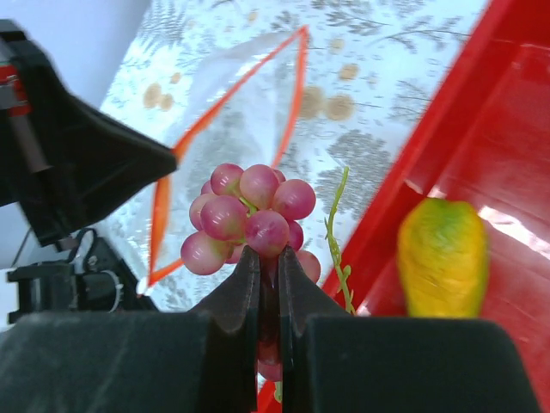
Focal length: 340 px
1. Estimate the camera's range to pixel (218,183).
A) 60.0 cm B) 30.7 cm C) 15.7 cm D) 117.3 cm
C)
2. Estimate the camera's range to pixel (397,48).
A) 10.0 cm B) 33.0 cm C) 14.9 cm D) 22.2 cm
B)
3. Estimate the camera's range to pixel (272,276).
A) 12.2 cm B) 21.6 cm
A)
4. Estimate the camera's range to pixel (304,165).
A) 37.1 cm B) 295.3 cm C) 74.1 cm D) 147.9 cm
A)
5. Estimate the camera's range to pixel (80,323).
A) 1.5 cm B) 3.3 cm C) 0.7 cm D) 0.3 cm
B)
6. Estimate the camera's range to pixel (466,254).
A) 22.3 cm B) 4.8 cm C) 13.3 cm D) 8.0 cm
A)
